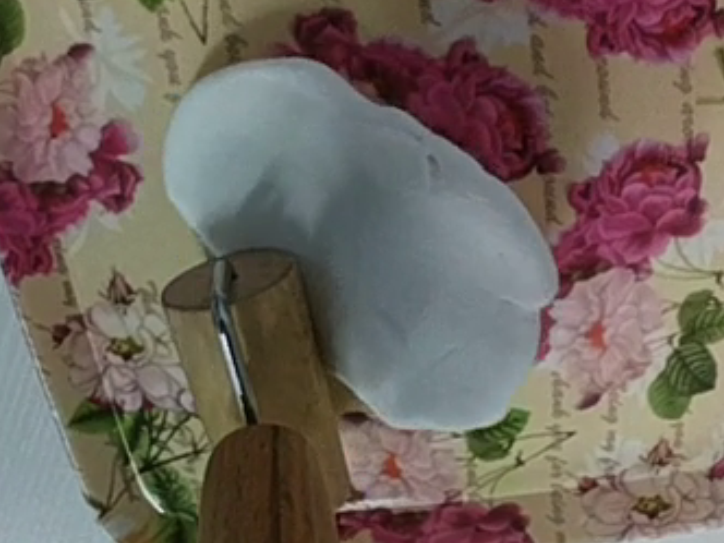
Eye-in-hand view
Compare the depth of the floral board @ (668, 64) and the wooden roller @ (267, 535); which is closer to the camera? Answer: The wooden roller is closer to the camera.
Compare the depth of pixel (11, 380) and the dumpling wrapper @ (373, 247); which is closer to the camera? Answer: The dumpling wrapper @ (373, 247) is closer to the camera.
Compare the depth of pixel (413, 136) and pixel (539, 537); which is closer to the camera? Answer: Pixel (413, 136) is closer to the camera.
Distance of pixel (243, 3) from the lens? (Unit: centimetres) Answer: About 16.0 centimeters.
What is the direct line distance between pixel (11, 380) and the floral board @ (668, 64)? (Unit: centimetres) Answer: ~19.3 centimeters
Camera distance of pixel (51, 138)? (Unit: centimetres) Answer: Approximately 17.3 centimeters.
